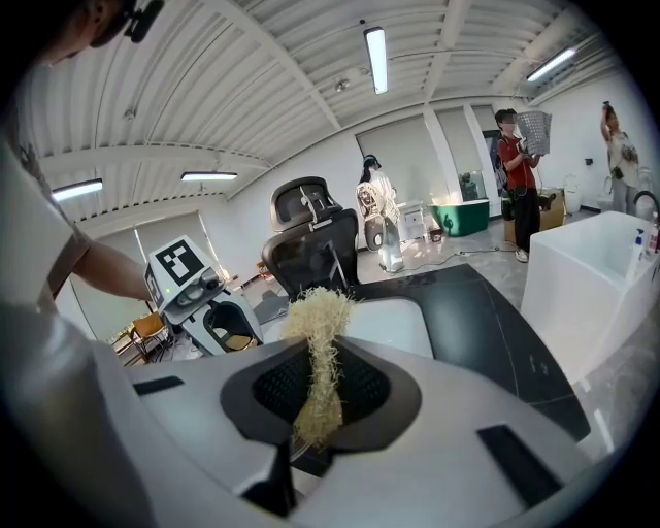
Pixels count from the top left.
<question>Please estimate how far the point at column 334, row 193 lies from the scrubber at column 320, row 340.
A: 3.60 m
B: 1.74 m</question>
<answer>A: 3.60 m</answer>
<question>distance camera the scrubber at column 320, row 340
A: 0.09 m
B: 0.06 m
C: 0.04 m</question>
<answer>A: 0.09 m</answer>
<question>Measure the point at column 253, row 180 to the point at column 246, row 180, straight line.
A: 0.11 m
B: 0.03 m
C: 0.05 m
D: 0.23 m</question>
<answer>D: 0.23 m</answer>
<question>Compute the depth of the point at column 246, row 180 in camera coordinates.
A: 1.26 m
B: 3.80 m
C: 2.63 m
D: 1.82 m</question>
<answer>B: 3.80 m</answer>
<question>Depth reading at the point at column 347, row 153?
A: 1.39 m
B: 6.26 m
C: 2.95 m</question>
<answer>C: 2.95 m</answer>
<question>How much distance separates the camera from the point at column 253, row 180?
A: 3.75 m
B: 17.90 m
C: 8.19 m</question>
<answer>A: 3.75 m</answer>
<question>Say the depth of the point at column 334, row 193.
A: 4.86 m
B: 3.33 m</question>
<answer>B: 3.33 m</answer>
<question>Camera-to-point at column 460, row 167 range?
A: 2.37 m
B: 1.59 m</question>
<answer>A: 2.37 m</answer>
